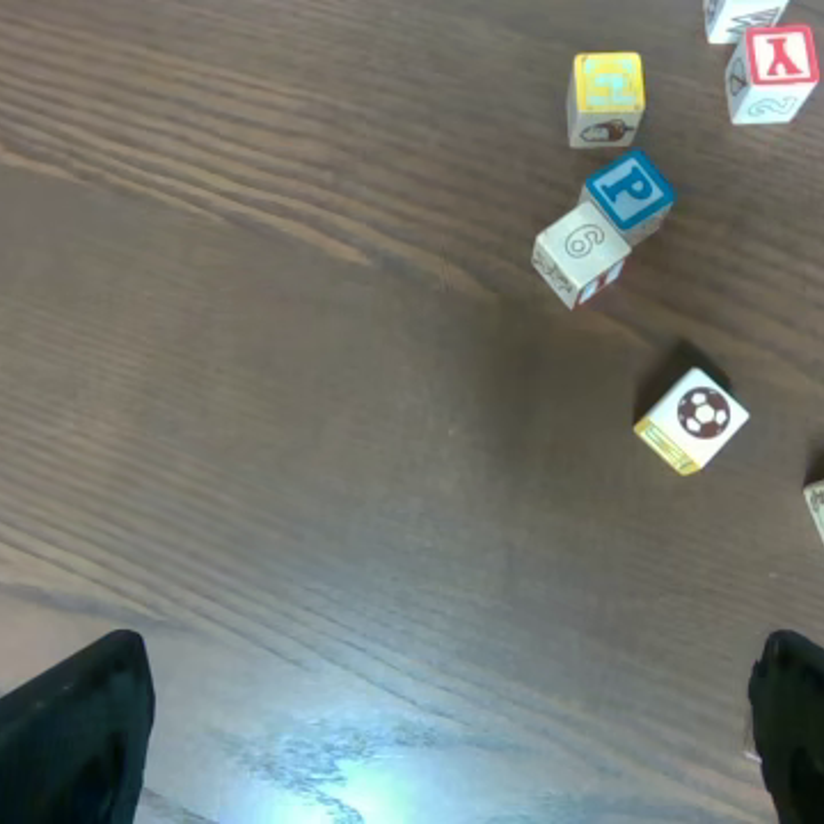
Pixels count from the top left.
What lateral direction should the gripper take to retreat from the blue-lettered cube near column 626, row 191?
left
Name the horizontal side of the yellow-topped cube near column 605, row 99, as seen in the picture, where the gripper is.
left
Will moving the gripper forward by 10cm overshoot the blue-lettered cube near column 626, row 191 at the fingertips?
No
